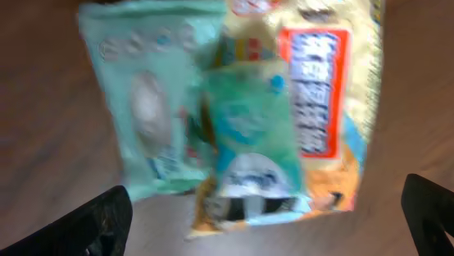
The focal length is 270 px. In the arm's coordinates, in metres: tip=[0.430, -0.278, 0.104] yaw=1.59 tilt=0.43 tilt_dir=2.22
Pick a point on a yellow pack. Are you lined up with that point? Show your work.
Yellow pack: pixel (329, 84)
Spot straight below the gripper: (208, 128)
Error right in the image ≈ 0.070 m
Error up in the image ≈ 0.036 m
Image right, in the arm's axes = (cos(yaw), sin(yaw)) = (cos(1.59), sin(1.59)) = (-0.019, 1.000)
Image up, in the arm's axes = (-sin(yaw), cos(yaw)) = (-1.000, -0.019)
Move = error right × image right + error up × image up = 0.070 × (-0.019, 1.000) + 0.036 × (-1.000, -0.019) = (-0.037, 0.069) m
New position = tip + move = (0.430, -0.278) + (-0.037, 0.069) = (0.393, -0.209) m
Length of the move = √((-0.037)² + 0.069²) = 0.078 m
Lined up (within 0.02 m)? 0.078 ≥ 0.02, so no
